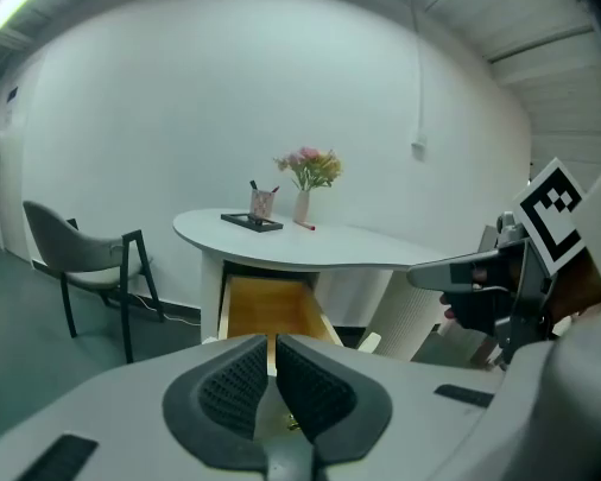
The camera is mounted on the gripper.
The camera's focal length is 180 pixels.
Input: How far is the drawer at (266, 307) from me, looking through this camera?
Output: 0.512 m.
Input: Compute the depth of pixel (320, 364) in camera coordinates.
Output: 0.072 m.
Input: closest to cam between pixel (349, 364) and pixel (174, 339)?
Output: Pixel (349, 364).
